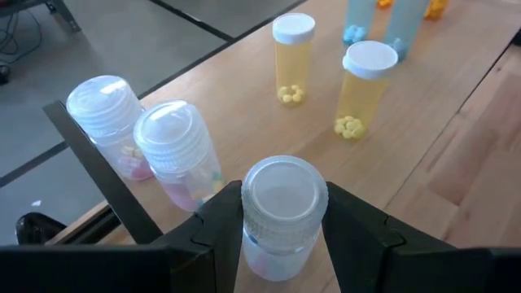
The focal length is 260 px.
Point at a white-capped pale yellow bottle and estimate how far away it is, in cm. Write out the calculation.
Pixel: (294, 24)
Opposite edges: (276, 59), (309, 59)
Span in the image = 309 − 276 = 33 px
Real span ≈ 2.3 cm
Distance from the camera = focal length × real span ÷ span in the image = 260 × 2.3 ÷ 33 = 18.1 cm
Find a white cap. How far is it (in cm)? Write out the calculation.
Pixel: (369, 60)
Opposite edges: (348, 49), (391, 69)
Span in the image = √((391 − 348)² + (69 − 49)²) = 47 px
Real span ≈ 2.5 cm
Distance from the camera = focal length × real span ÷ span in the image = 260 × 2.5 ÷ 47 = 13.8 cm
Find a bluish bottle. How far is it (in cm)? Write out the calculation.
Pixel: (409, 21)
Opposite edges: (390, 21), (417, 31)
Span in the image = √((417 − 390)² + (31 − 21)²) = 29 px
Real span ≈ 2.4 cm
Distance from the camera = focal length × real span ÷ span in the image = 260 × 2.4 ÷ 29 = 21.5 cm
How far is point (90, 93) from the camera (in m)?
0.139
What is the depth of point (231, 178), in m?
0.172
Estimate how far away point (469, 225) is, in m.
0.285
